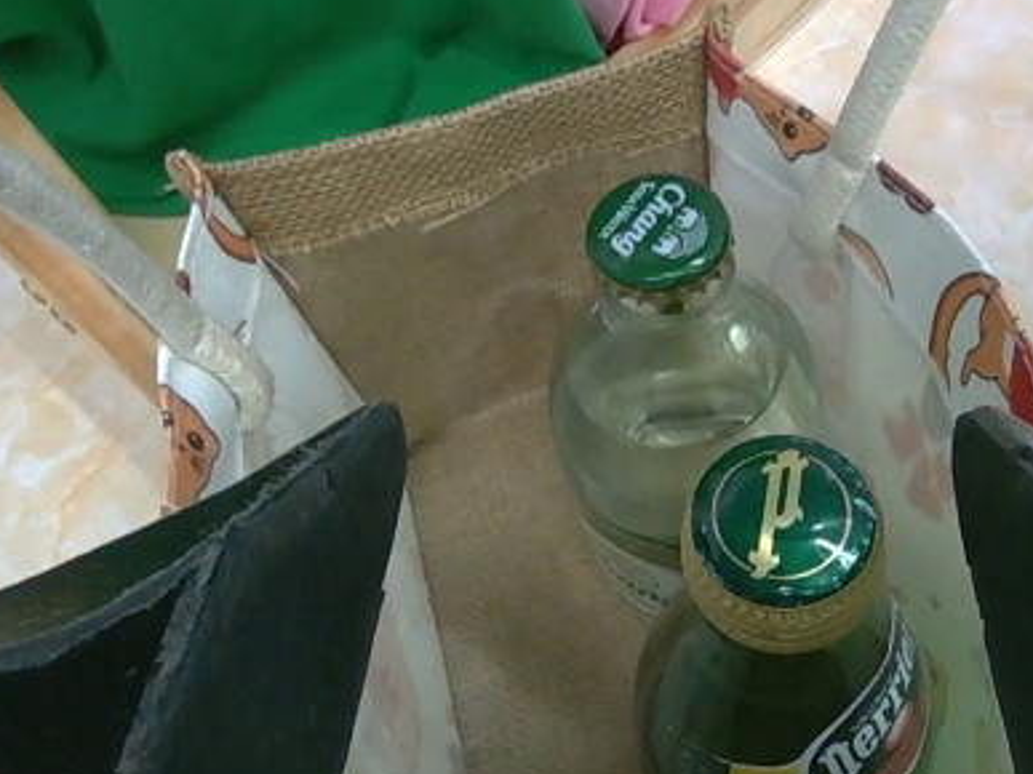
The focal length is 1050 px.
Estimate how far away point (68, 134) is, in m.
0.411
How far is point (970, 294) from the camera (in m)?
0.213
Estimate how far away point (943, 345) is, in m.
0.222
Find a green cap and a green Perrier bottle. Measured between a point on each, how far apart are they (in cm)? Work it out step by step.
Green cap: pixel (660, 233), depth ≈ 19.0 cm
Green Perrier bottle: pixel (791, 703), depth ≈ 16.8 cm
Gap across the image ≈ 8.0 cm
Depth gap = 19.0 − 16.8 = 2.2 cm
Distance = √(gap across the image² + depth gap²) = √(8.0² + 2.2²) = 8.3 cm
